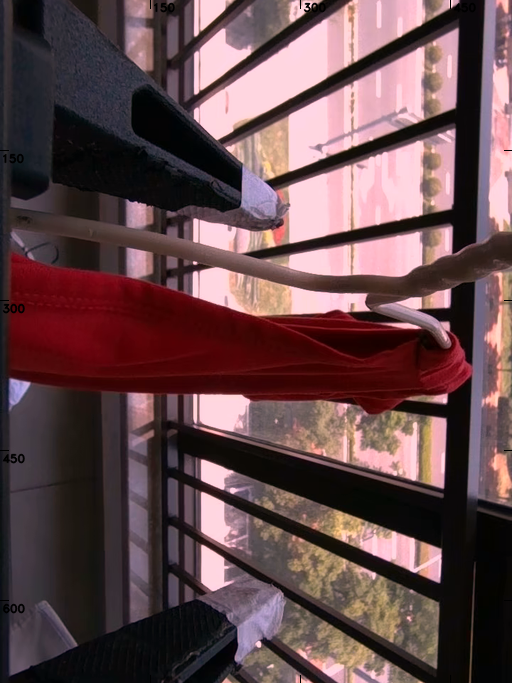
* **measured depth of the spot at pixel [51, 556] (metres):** 1.2
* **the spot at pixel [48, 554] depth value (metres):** 1.2
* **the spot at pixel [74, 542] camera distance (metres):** 1.3
